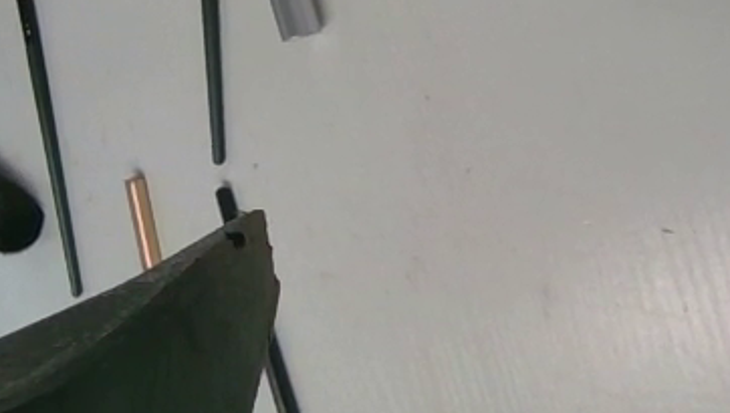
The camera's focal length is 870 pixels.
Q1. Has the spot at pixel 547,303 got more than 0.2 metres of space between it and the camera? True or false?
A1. true

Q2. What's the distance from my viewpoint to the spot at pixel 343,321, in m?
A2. 0.329 metres, roughly.

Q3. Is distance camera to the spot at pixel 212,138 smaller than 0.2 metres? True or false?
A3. false

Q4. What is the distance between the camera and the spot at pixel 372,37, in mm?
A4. Depth: 273 millimetres.

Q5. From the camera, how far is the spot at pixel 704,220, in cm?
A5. It's 21.6 centimetres away.

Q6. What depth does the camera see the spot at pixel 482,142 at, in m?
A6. Somewhere near 0.258 metres.

